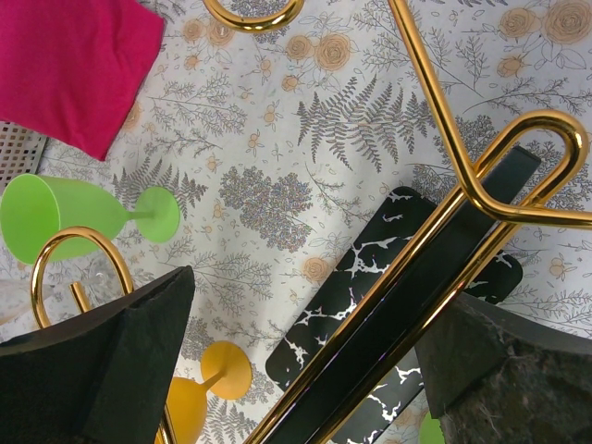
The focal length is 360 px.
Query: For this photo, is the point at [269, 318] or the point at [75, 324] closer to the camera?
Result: The point at [75, 324].
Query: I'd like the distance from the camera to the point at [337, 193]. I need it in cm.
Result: About 39.8 cm.
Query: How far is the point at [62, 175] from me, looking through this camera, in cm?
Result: About 54.0 cm.
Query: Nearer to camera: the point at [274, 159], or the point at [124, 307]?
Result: The point at [124, 307].
